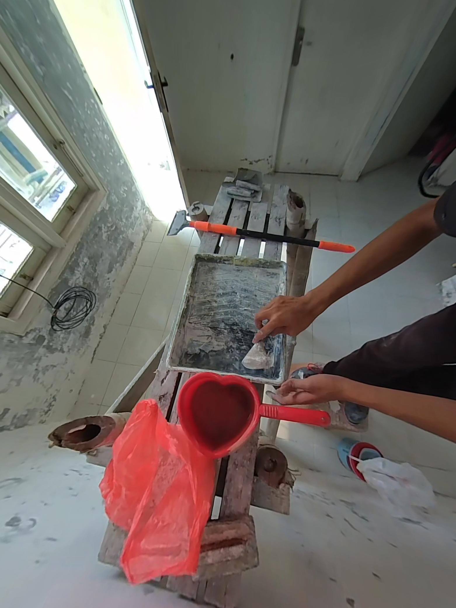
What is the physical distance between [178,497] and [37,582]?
0.329 metres

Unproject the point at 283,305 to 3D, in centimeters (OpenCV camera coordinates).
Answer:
(12.3, 0.2, 44.1)

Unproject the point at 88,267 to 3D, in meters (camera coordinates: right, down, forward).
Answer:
(-1.005, -0.261, 1.423)

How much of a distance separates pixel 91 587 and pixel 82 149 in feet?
6.206

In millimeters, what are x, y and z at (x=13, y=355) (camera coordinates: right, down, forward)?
(-1100, 263, 1015)

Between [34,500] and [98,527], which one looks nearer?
[98,527]

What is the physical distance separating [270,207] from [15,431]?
1678 mm

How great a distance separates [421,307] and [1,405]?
306.5cm

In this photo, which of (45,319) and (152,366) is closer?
(152,366)

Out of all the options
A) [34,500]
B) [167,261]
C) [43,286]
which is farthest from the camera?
[167,261]

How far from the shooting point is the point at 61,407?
1.331 metres

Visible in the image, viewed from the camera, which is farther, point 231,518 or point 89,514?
point 89,514

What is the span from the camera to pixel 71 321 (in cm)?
129.0

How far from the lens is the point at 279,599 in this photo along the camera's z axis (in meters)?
0.396

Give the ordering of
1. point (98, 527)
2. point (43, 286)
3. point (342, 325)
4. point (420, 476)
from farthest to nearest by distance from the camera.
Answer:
point (342, 325)
point (43, 286)
point (420, 476)
point (98, 527)

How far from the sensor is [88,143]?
1.301 meters

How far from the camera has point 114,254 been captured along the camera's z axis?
166.9 centimetres

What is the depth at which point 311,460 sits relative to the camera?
128.1 cm

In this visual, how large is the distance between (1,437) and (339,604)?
1439mm

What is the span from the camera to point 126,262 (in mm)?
1832

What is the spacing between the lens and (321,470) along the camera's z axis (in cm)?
124.2

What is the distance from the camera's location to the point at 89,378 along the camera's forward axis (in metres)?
1.511

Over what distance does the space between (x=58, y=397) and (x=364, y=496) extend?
1851 mm
